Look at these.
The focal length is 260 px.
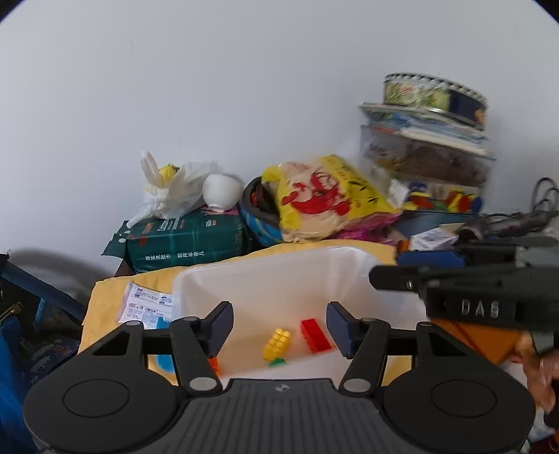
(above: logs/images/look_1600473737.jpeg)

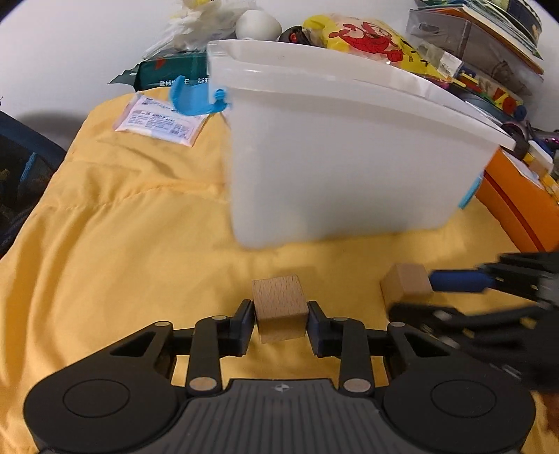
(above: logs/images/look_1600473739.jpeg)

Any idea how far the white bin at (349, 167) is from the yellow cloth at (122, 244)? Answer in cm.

I'd say 18.0cm.

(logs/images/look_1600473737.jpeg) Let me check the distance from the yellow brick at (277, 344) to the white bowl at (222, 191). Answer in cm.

Approximately 36.3cm.

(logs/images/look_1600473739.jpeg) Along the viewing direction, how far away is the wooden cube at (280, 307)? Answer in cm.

13.6cm, roughly.

